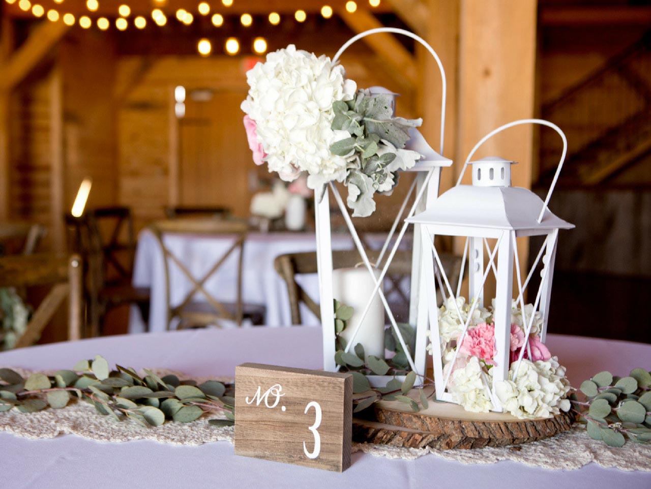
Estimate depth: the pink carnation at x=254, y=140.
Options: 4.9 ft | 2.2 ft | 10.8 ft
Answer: 4.9 ft
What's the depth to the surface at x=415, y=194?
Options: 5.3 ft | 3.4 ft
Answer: 5.3 ft
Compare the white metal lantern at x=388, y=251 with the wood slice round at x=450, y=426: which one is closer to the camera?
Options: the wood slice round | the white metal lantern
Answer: the wood slice round
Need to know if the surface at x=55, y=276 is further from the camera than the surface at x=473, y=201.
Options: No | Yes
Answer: Yes
